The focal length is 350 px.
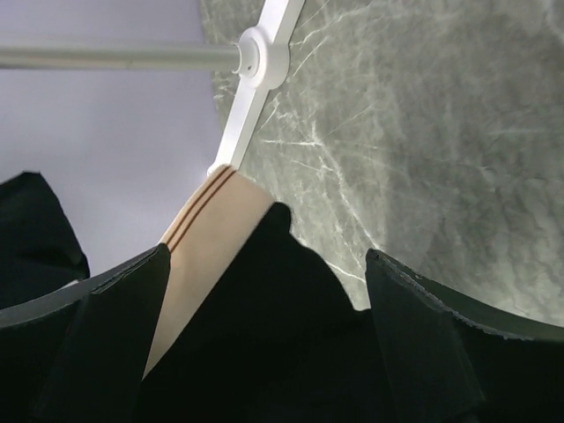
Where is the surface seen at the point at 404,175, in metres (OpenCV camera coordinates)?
(0.093, -0.029, 0.261)

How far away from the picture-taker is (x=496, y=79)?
198 millimetres

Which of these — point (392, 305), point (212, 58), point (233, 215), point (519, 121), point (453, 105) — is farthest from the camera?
point (212, 58)

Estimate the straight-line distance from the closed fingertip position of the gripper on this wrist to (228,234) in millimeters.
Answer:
23

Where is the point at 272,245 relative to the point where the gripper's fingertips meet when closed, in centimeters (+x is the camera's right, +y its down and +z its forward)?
(0.2, -0.2, 2.0)

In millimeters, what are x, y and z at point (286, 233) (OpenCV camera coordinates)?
(3, 10, 175)

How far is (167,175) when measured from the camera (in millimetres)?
455

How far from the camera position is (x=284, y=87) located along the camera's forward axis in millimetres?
352

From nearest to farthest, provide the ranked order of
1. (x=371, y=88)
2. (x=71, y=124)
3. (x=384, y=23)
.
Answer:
(x=384, y=23) < (x=371, y=88) < (x=71, y=124)

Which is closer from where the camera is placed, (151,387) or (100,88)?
(151,387)

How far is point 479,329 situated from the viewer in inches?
2.58

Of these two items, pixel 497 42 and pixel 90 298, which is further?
pixel 497 42

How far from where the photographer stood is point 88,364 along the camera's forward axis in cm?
8.7

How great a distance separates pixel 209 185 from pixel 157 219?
0.31m

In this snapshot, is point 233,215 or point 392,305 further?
point 233,215

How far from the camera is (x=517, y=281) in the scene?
211 mm

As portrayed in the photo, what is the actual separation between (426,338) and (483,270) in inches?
6.73

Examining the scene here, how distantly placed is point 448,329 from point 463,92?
18.8 cm

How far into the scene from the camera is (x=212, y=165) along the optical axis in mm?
474

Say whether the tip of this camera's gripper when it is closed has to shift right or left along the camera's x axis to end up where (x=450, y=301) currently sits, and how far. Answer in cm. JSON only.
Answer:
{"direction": "right", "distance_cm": 4.9}

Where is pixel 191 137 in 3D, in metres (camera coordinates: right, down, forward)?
(-0.121, -0.105, 0.469)

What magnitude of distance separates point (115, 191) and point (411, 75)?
35.5cm

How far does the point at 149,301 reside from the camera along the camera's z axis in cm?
12.6

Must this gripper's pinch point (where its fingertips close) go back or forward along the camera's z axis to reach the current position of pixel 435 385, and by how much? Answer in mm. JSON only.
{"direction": "back", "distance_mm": 68}

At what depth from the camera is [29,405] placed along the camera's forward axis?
0.229 feet

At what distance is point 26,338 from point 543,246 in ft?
0.78

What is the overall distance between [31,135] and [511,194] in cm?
45.4
